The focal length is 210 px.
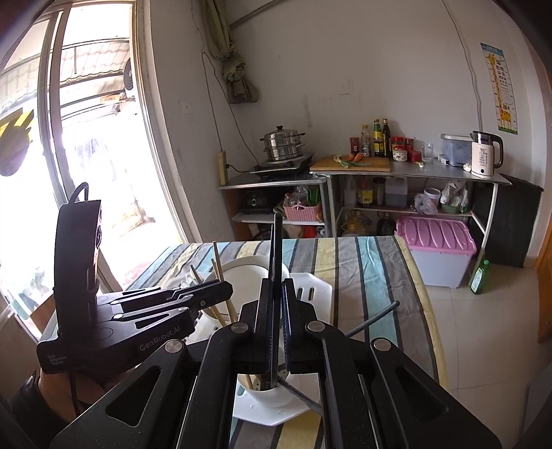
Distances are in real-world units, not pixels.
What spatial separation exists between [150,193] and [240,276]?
2.97 metres

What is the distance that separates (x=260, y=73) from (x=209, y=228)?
48.69 inches

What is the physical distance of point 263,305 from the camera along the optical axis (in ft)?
0.33

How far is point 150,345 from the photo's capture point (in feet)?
0.30

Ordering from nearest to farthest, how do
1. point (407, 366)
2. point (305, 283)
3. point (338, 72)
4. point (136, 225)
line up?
point (407, 366) → point (305, 283) → point (338, 72) → point (136, 225)

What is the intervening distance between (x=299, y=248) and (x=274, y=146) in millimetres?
933

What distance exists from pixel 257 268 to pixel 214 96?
1393 mm

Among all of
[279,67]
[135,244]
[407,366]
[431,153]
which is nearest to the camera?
[407,366]

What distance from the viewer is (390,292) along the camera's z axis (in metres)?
0.34

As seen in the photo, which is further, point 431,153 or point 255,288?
point 431,153

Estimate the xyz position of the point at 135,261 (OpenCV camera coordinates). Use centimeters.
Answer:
(-168.6, 36.2, 217.2)

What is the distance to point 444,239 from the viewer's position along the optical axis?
94.1cm

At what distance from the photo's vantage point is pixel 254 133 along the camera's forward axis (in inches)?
62.23

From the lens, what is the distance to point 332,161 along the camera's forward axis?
1.20 meters

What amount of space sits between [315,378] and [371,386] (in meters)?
0.21

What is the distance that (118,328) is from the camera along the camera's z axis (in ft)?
0.29

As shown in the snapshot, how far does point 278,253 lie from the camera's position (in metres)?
0.14

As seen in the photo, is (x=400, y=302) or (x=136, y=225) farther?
(x=136, y=225)

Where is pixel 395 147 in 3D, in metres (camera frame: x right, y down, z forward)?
(0.769, -0.534, 1.116)

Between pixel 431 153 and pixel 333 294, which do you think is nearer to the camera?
pixel 333 294

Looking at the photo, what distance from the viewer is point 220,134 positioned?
1341 millimetres

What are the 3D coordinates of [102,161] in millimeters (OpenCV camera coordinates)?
(-2098, -854, 1856)

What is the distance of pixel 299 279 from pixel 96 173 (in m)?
2.72
